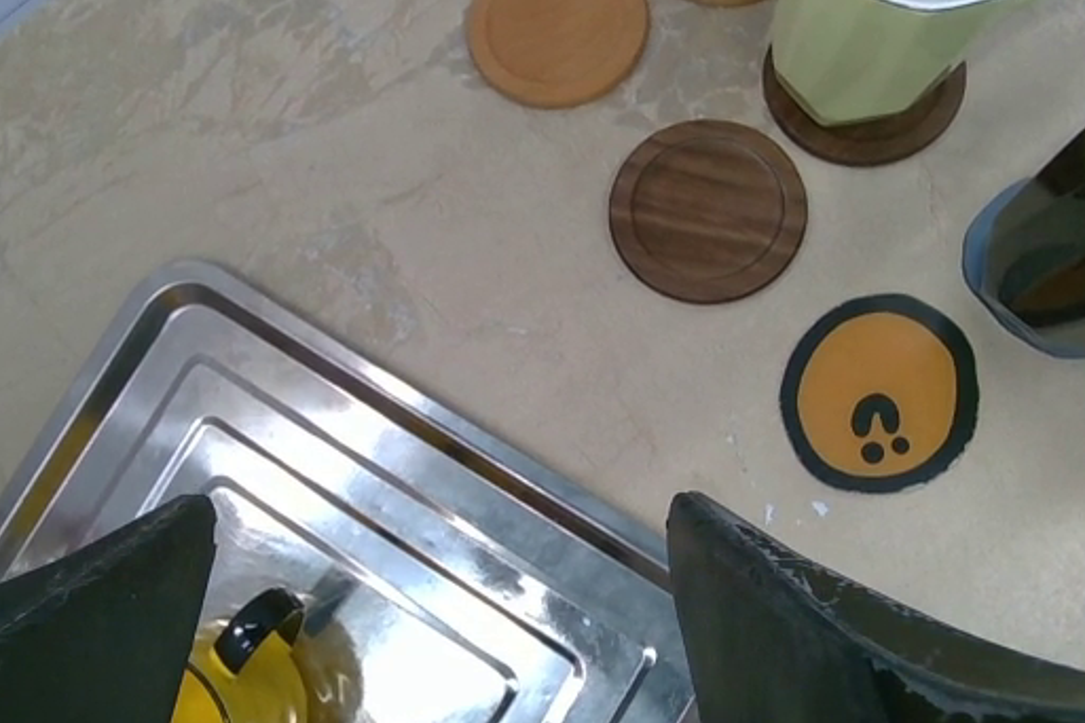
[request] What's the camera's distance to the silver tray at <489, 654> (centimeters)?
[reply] roughly 37.1 centimeters
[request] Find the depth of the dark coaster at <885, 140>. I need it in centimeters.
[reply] roughly 37.6 centimeters
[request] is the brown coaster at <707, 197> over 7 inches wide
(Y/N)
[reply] N
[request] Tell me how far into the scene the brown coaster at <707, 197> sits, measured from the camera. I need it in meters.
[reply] roughly 0.384 meters
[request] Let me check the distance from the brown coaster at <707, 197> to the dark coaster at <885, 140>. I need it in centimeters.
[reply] roughly 8.4 centimeters
